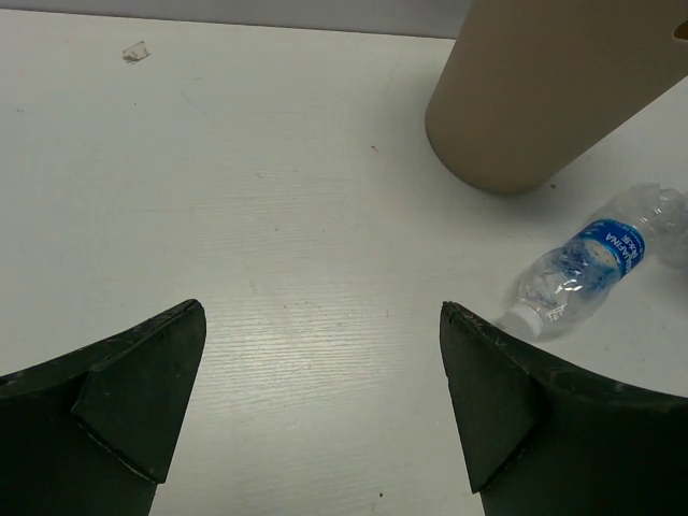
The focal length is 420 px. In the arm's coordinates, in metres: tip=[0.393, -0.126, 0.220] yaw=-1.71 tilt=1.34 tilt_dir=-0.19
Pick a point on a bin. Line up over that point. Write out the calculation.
Bin: at (548, 86)
Spot straight below the gripper: (276, 393)
Error right in the picture ~ 0.176 m
Error up in the picture ~ 0.201 m
Picture right, in the arm's axes = (cos(yaw), sin(yaw)) = (cos(-1.71), sin(-1.71)) = (-0.139, -0.990)
Picture up, in the arm's axes = (-sin(yaw), cos(yaw)) = (0.990, -0.139)
Move = error right * picture right + error up * picture up = 0.176 * (-0.139, -0.990) + 0.201 * (0.990, -0.139) = (0.175, -0.202) m
New position = tip + move = (0.393, -0.126) + (0.175, -0.202) = (0.568, -0.328) m
Distance to move = sqrt(0.175**2 + (-0.202)**2) = 0.267 m
Lined up before moving (within 0.02 m)? 0.267 >= 0.02, so no
